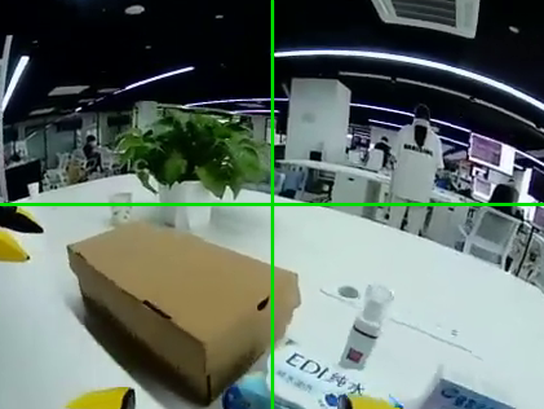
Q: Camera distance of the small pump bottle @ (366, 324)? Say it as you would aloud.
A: Twenty-three centimetres
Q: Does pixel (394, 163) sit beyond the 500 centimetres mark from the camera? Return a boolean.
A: False
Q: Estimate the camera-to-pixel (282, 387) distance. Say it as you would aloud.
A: Seventeen centimetres
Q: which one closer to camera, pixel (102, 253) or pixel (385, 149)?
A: Pixel (102, 253)
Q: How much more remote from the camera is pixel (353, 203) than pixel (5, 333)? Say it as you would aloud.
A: Two hundred ninety-four centimetres
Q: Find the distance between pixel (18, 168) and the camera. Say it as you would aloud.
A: One hundred sixty-nine centimetres
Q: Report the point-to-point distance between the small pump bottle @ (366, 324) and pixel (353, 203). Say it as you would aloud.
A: Three hundred five centimetres
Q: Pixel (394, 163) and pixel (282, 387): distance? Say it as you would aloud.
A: Two hundred seventy-five centimetres
